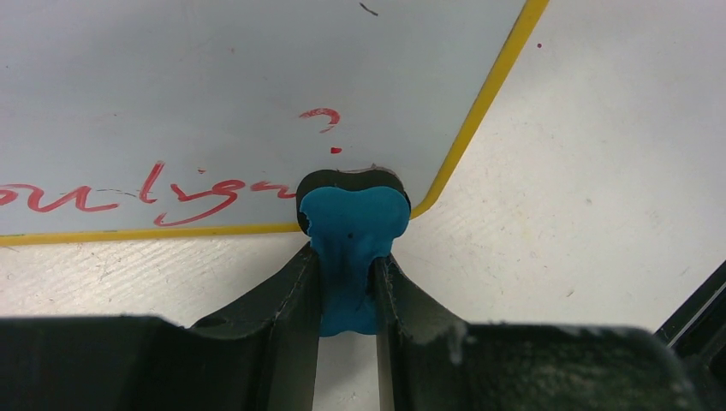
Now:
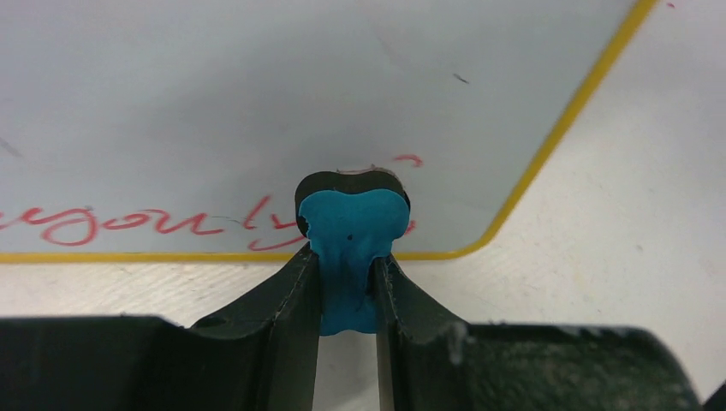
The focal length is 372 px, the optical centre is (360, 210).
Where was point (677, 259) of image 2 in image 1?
[624, 211]
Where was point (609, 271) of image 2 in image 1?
[558, 225]
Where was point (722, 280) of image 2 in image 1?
[664, 230]
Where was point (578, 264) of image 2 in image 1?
[526, 219]
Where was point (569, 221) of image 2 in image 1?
[518, 175]
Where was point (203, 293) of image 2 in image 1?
[110, 268]
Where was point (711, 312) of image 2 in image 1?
[652, 261]
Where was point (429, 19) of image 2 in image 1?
out of view
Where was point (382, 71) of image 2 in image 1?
out of view
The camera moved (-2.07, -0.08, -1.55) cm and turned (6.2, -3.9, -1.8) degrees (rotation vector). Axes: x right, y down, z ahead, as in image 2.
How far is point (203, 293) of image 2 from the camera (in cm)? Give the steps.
Same point in image 1: (110, 268)
Lens distortion: small
Without the rotation = (110, 268) rotated by (-6.2, 3.9, 1.8) degrees = (138, 299)
Parallax in x = 138 − 203 = -65 px
Pixels from centre = 138 − 360 = -222 px
Depth = (focal length × move right − pixels from centre × move ahead) ÷ parallax = (372 × (-2.07) − (-222) × (-1.55)) ÷ (-65) = (-770.04 − 344.1) ÷ (-65) = -1114.14 ÷ (-65) = 17.1 cm
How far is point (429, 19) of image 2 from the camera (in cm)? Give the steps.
Same point in image 1: out of view, so can't triangulate
Depth by eye ≈ 9.4 cm
